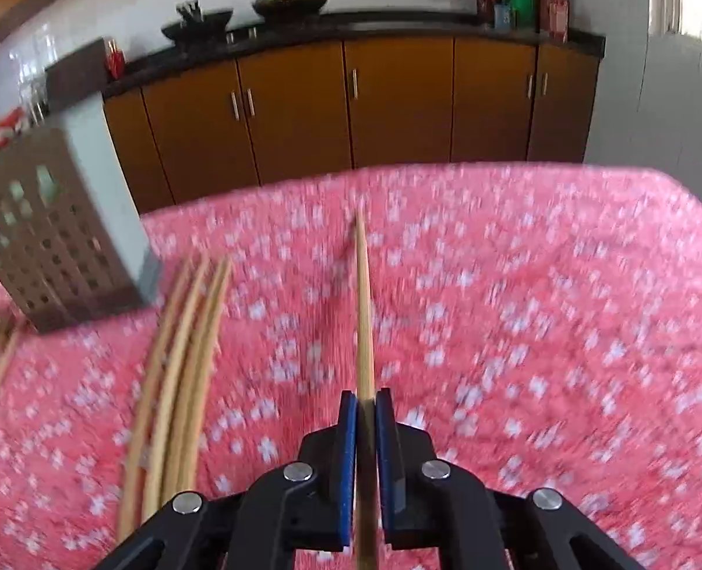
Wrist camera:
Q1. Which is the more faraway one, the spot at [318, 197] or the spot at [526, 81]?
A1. the spot at [526, 81]

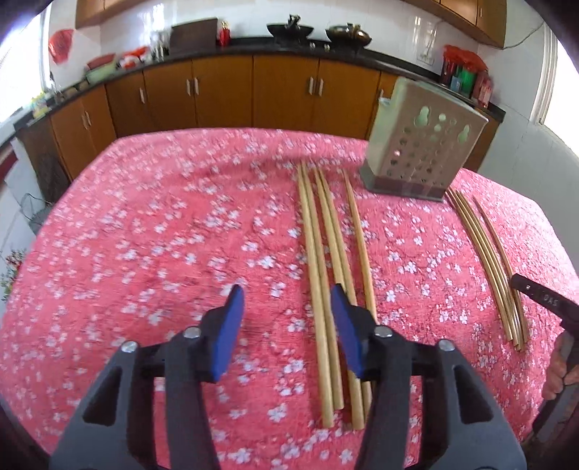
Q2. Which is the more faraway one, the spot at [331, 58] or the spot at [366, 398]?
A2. the spot at [331, 58]

